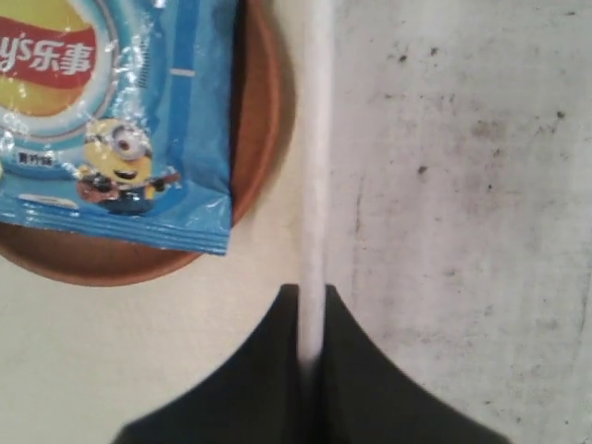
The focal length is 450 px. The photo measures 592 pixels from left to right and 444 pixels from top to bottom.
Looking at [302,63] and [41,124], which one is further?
[302,63]

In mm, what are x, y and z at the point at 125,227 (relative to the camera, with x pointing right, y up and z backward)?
(-65, -9, -175)

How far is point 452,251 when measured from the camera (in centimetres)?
17.8

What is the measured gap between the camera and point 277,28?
0.586ft

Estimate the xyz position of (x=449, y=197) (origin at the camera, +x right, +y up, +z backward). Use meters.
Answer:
(0.059, 0.002, -0.175)

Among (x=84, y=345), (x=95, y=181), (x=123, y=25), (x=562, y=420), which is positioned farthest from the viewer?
(x=84, y=345)

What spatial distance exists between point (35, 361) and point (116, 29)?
16.6 centimetres

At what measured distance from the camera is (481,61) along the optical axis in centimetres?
16.7

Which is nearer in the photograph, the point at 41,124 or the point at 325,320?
the point at 325,320

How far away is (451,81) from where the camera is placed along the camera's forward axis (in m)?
0.169

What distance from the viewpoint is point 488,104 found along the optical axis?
6.67 inches

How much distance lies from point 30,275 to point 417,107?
18.6cm

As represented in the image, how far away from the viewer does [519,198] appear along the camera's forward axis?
0.569 ft

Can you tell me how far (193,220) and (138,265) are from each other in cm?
3.6

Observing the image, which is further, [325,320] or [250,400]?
[325,320]

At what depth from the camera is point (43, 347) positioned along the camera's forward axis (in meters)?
0.218

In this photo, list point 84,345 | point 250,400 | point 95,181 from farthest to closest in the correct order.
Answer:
point 84,345
point 95,181
point 250,400

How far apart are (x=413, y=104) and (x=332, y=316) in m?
0.104

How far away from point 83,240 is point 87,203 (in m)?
0.033

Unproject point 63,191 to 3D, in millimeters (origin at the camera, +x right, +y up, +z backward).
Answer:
(-83, 4, -166)

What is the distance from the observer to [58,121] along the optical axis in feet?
0.497

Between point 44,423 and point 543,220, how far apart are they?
0.805 ft

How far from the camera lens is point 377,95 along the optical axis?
0.173 m
